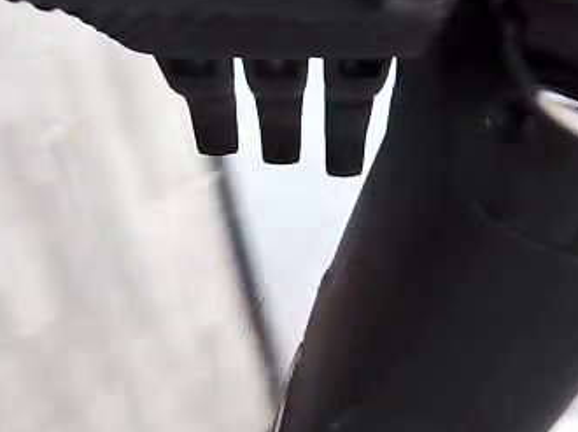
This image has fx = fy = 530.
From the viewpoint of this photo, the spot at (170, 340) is 110.4 centimeters away.
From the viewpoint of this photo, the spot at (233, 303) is 133.1 centimeters away.
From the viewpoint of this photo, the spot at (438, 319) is 6.8 centimeters away.
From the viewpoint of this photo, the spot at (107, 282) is 96.5 centimeters away.
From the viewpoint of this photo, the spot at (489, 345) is 6.4 centimeters away.
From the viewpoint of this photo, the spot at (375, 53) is 6.0 centimeters away.
